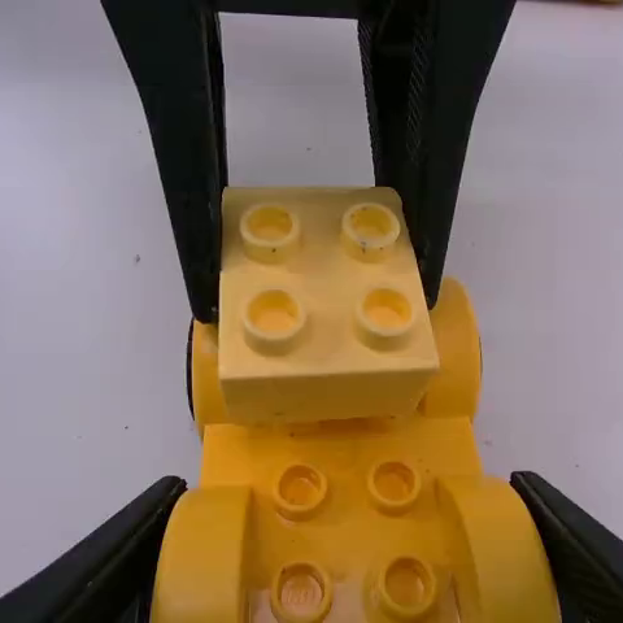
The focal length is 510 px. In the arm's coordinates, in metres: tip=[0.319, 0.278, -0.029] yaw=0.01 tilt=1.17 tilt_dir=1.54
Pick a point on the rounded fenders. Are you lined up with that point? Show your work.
Rounded fenders: pixel (203, 560)
Where the gripper would land if it went straight down: (354, 504)
Offset right in the picture ≈ -0.022 m
Offset up in the picture ≈ -0.015 m
Picture right, in the arm's axes = (cos(yaw), sin(yaw)) = (cos(0.01), sin(0.01)) = (1.000, 0.010)
Picture up, in the arm's axes = (-sin(yaw), cos(yaw)) = (-0.010, 1.000)
Move = offset right × picture right + offset up × picture up = -0.022 × (1.000, 0.010) + (-0.015) × (-0.010, 1.000) = (-0.022, -0.015) m
Target = tip + move = (0.319, 0.278) + (-0.022, -0.015) = (0.297, 0.263) m
Distance to move = √((-0.022)² + (-0.015)²) = 0.027 m
Lined up (within 0.02 m)? 0.027 ≥ 0.02, so no
